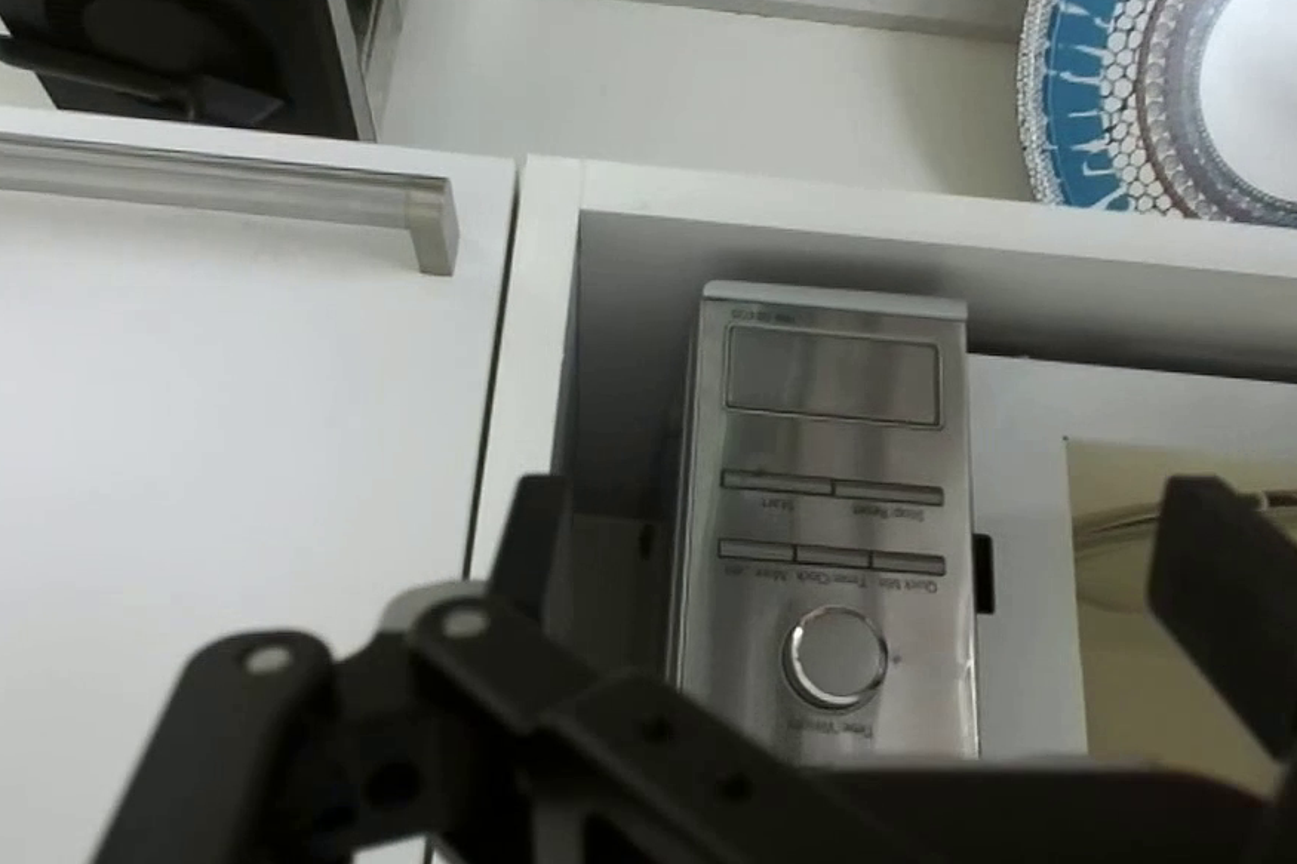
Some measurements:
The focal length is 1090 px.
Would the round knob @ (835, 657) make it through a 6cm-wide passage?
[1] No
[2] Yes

[2] Yes

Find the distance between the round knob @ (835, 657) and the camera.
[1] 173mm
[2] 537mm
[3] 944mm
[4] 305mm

[4] 305mm

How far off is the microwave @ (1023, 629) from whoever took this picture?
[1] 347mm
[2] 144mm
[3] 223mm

[1] 347mm

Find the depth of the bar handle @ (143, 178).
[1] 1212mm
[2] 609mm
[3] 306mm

[3] 306mm

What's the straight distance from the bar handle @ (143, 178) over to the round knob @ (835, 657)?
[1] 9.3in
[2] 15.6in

[1] 9.3in

